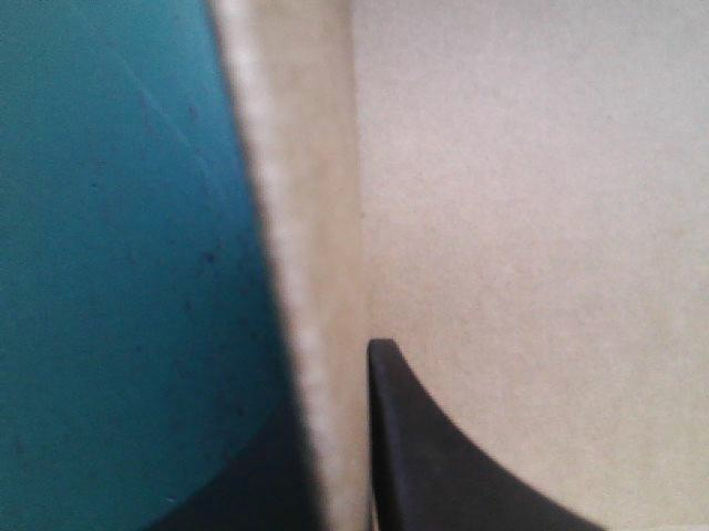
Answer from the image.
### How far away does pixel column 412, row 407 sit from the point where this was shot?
3.5 inches

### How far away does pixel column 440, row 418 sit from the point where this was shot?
3.3 inches

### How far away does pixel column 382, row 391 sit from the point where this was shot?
3.7 inches

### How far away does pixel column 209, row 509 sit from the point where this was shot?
2.5 inches

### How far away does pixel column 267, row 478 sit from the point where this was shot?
2.7 inches

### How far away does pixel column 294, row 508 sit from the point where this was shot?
2.4 inches

